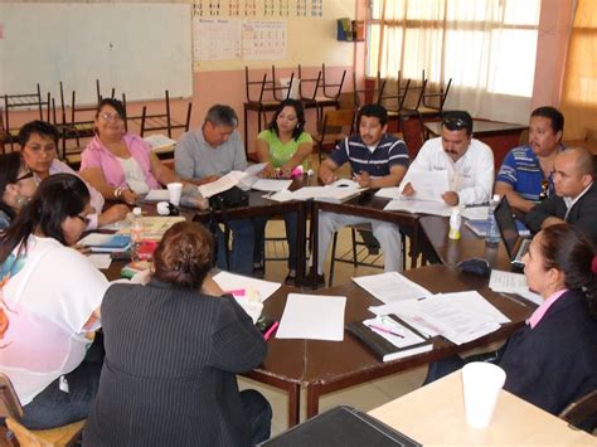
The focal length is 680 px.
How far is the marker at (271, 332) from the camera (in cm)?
212.4
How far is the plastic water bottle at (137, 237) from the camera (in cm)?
291.8
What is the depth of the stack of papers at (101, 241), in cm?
285.7
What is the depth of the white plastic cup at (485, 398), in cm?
146.6
